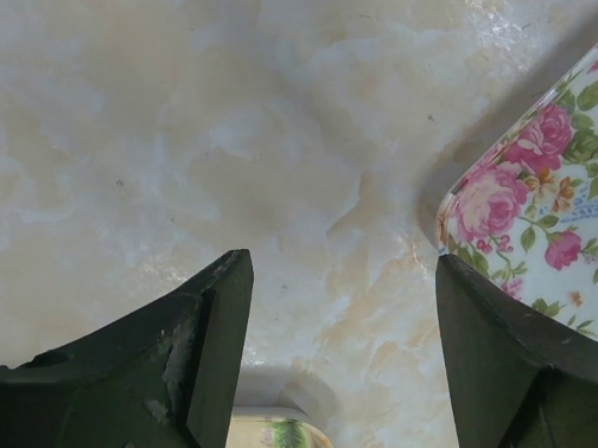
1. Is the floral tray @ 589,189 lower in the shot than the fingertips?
no
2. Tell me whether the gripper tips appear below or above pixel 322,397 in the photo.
above
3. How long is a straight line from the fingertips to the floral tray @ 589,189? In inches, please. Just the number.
4.4
